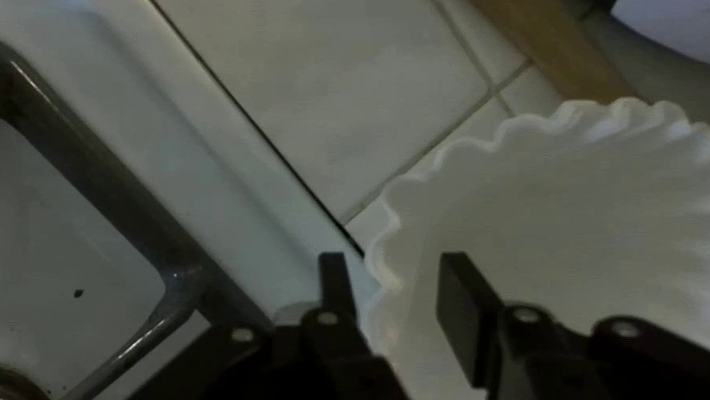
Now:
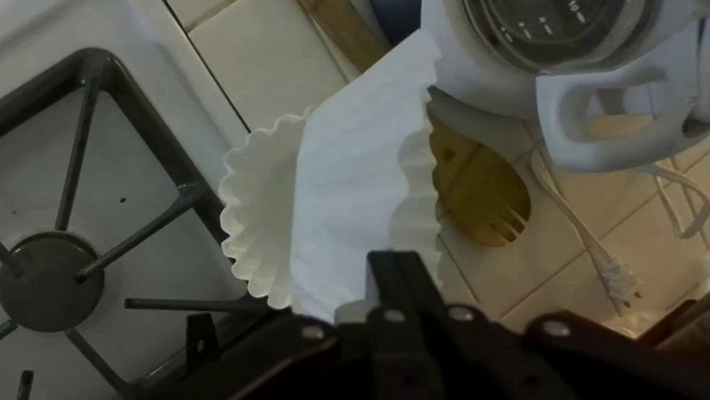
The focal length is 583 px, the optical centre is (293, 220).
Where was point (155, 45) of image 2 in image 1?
[84, 13]
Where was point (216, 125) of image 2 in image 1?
[220, 156]
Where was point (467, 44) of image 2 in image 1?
out of view
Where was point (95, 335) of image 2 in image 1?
out of view
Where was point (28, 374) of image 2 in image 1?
out of view
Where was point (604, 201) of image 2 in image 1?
out of view
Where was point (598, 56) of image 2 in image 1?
out of view
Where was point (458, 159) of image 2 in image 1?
hidden
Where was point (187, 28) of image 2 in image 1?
out of view
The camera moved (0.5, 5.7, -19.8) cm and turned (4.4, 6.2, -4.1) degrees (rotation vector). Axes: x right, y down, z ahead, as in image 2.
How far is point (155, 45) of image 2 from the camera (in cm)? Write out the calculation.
Match in image 1: (84, 13)
Lens distortion: small
Without the rotation = (84, 13) rotated by (-4.4, -6.2, 4.1) degrees = (31, 37)
Parallax in x = 31 − 155 = -124 px
Pixels from centre = 31 − 293 = -262 px
Depth = (focal length × move right − pixels from centre × move ahead) ÷ parallax = (583 × 0.5 − (-262) × (-19.8)) ÷ (-124) = (291.5 − 5187.6) ÷ (-124) = -4896.1 ÷ (-124) = 39.5 cm
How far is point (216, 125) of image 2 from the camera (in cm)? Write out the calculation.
Match in image 1: (220, 156)
Lens distortion: small
Without the rotation = (220, 156) rotated by (-4.4, -6.2, 4.1) degrees = (159, 193)
Parallax in y = 193 − 125 = 68 px
Pixels from centre = 193 − 220 = -27 px
Depth = (focal length × move down − pixels from centre × move ahead) ÷ parallax = (583 × 5.7 − (-27) × (-19.8)) ÷ 68 = (3323.1 − 534.6) ÷ 68 = 2788.5 ÷ 68 = 41.0 cm
